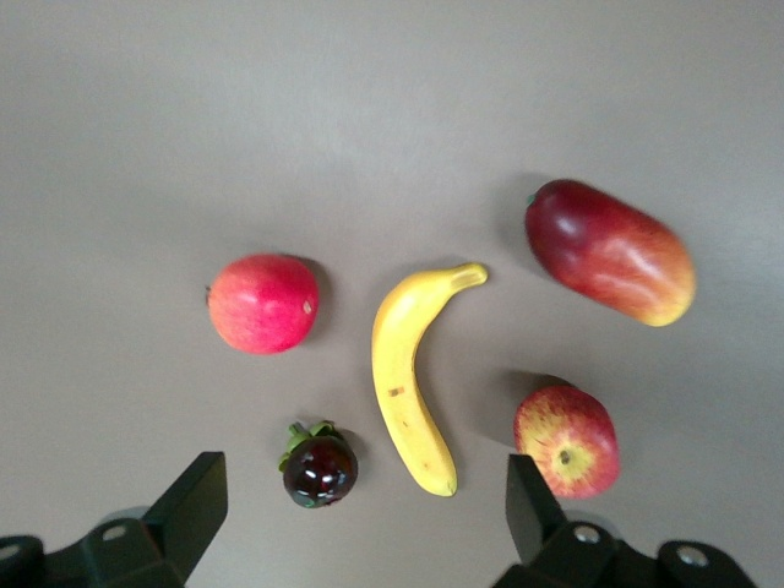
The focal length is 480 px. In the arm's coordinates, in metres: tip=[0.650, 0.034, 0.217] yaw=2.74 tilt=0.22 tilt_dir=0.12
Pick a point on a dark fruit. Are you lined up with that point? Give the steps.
Dark fruit: pixel (320, 462)
Going straight down, the gripper lands at: (434, 324)
Offset right in the image ≈ -0.087 m
Offset up in the image ≈ -0.105 m
Image right, in the arm's axes = (cos(yaw), sin(yaw)) = (cos(2.74), sin(2.74)) = (-0.920, 0.391)
Image up, in the arm's axes = (-sin(yaw), cos(yaw)) = (-0.391, -0.920)
Move = offset right × image right + offset up × image up = -0.087 × (-0.920, 0.391) + (-0.105) × (-0.391, -0.920) = (0.121, 0.063) m
Goal = tip + move = (0.650, 0.034) + (0.121, 0.063) = (0.771, 0.097) m
Length of the move = √(0.121² + 0.063²) = 0.136 m
Lined up (within 0.02 m)? 0.136 ≥ 0.02, so no
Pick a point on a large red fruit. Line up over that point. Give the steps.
Large red fruit: pixel (603, 248)
Going straight down, the gripper lands at: (434, 324)
Offset right in the image ≈ 0.108 m
Offset up in the image ≈ 0.065 m
Image right, in the arm's axes = (cos(yaw), sin(yaw)) = (cos(2.74), sin(2.74)) = (-0.920, 0.391)
Image up, in the arm's axes = (-sin(yaw), cos(yaw)) = (-0.391, -0.920)
Move = offset right × image right + offset up × image up = 0.108 × (-0.920, 0.391) + 0.065 × (-0.391, -0.920) = (-0.125, -0.018) m
Goal = tip + move = (0.650, 0.034) + (-0.125, -0.018) = (0.525, 0.016) m
Length of the move = √((-0.125)² + (-0.018)²) = 0.126 m
Lined up before the move (within 0.02 m)? 0.126 ≥ 0.02, so no
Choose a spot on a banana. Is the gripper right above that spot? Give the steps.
Banana: pixel (418, 299)
Going straight down, the gripper lands at: (434, 324)
Offset right in the image ≈ -0.007 m
Offset up in the image ≈ 0.027 m
Image right, in the arm's axes = (cos(yaw), sin(yaw)) = (cos(2.74), sin(2.74)) = (-0.920, 0.391)
Image up, in the arm's axes = (-sin(yaw), cos(yaw)) = (-0.391, -0.920)
Move = offset right × image right + offset up × image up = -0.007 × (-0.920, 0.391) + 0.027 × (-0.391, -0.920) = (-0.004, -0.028) m
Goal = tip + move = (0.650, 0.034) + (-0.004, -0.028) = (0.646, 0.006) m
Length of the move = √((-0.004)² + (-0.028)²) = 0.028 m
Lined up (within 0.02 m)? 0.028 ≥ 0.02, so no
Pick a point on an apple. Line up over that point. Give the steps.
Apple: pixel (565, 429)
Going straight down, the gripper lands at: (434, 324)
Offset right in the image ≈ 0.092 m
Offset up in the image ≈ -0.053 m
Image right, in the arm's axes = (cos(yaw), sin(yaw)) = (cos(2.74), sin(2.74)) = (-0.920, 0.391)
Image up, in the arm's axes = (-sin(yaw), cos(yaw)) = (-0.391, -0.920)
Move = offset right × image right + offset up × image up = 0.092 × (-0.920, 0.391) + (-0.053) × (-0.391, -0.920) = (-0.064, 0.085) m
Goal = tip + move = (0.650, 0.034) + (-0.064, 0.085) = (0.586, 0.119) m
Length of the move = √((-0.064)² + 0.085²) = 0.106 m
Lined up before the move (within 0.02 m)? 0.106 ≥ 0.02, so no
